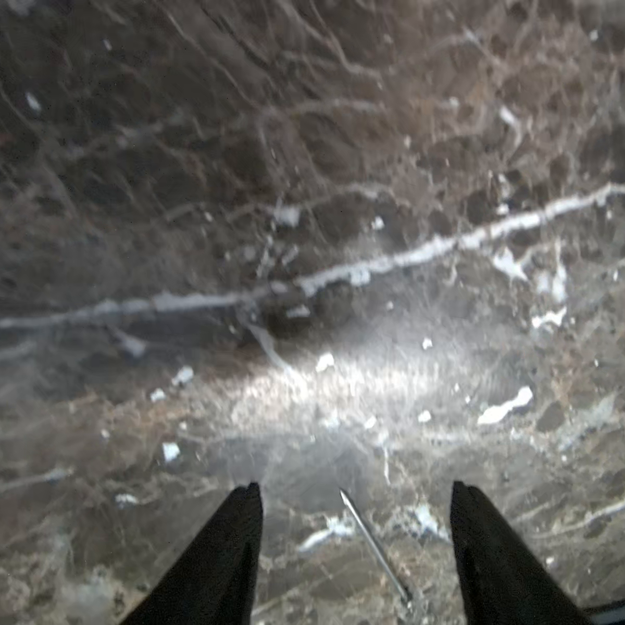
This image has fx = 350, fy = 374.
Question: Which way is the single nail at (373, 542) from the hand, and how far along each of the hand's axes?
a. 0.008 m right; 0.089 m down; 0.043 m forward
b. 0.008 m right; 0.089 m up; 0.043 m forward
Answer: a

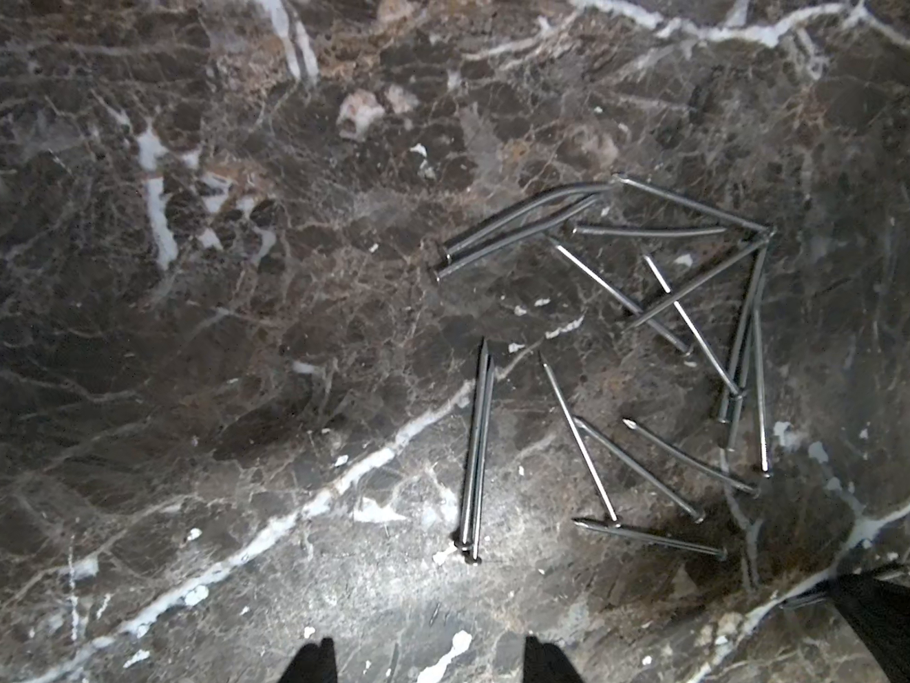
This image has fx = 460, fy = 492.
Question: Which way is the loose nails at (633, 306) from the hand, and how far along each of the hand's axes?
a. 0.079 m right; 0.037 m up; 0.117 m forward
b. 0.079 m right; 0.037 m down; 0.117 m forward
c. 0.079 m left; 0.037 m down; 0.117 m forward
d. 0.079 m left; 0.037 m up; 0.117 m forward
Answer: a

